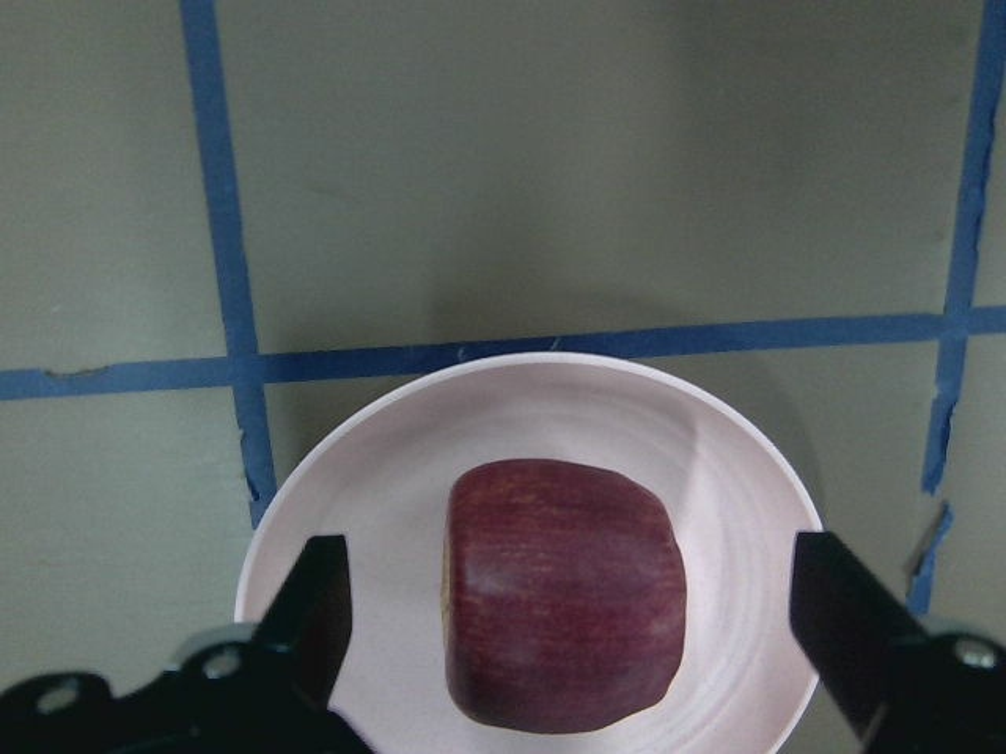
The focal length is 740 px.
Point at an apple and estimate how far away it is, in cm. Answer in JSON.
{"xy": [566, 597], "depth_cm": 18.3}
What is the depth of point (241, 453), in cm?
24.7
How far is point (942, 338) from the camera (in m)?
0.252
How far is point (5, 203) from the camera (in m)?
0.220
